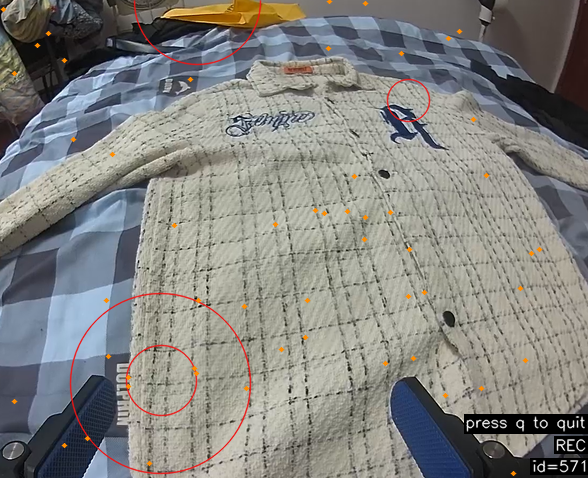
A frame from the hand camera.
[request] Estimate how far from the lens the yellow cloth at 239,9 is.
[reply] Depth: 74.8 cm.
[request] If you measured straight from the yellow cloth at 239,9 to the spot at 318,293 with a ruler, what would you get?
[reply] Around 85.2 cm.
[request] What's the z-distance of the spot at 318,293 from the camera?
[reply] Somewhere near 27.4 cm.
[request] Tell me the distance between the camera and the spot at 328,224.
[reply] 32.0 cm from the camera.
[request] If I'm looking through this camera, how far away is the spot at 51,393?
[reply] The spot at 51,393 sits about 19.8 cm away.
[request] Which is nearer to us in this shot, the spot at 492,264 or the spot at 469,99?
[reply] Should be the spot at 492,264.
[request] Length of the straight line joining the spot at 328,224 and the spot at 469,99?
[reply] They're about 45.4 cm apart.
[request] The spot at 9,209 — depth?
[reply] 34.4 cm.
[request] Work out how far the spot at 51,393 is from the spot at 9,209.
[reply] That's roughly 31.0 cm.
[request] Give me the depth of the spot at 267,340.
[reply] About 24.6 cm.
